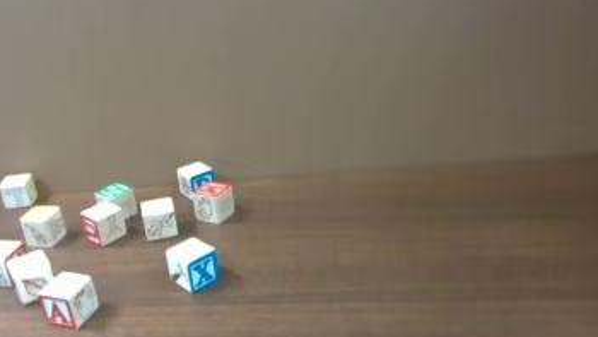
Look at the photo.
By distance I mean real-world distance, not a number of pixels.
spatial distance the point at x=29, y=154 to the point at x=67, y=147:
0.048 meters
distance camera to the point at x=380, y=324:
0.396 meters
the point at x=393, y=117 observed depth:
0.623 meters
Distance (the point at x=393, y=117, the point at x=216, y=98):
0.195 meters
